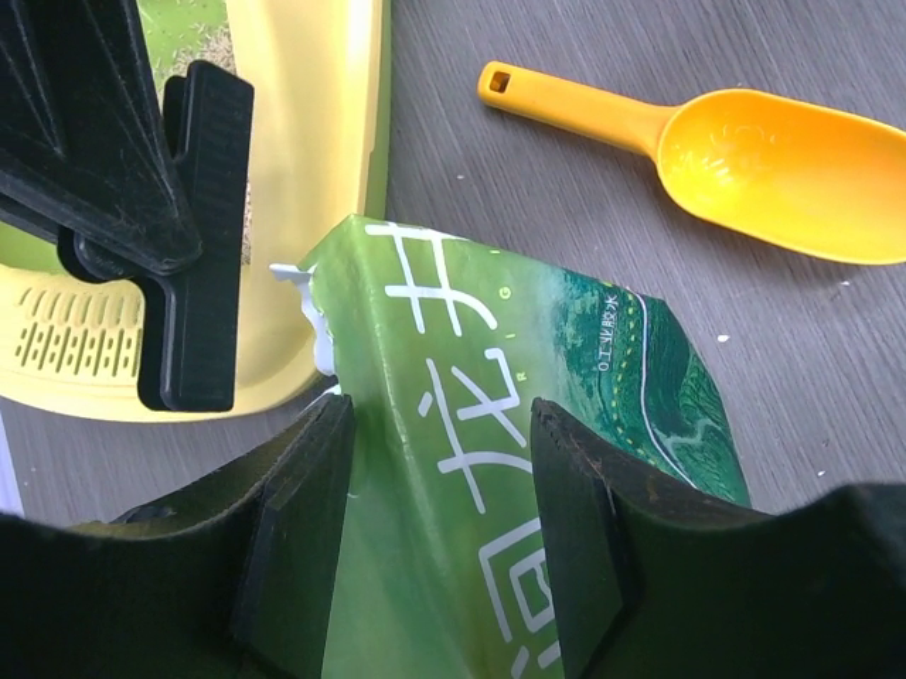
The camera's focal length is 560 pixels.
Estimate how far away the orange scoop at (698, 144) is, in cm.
24.9
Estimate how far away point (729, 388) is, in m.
0.286
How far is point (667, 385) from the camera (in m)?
0.208
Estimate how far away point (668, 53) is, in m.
0.301
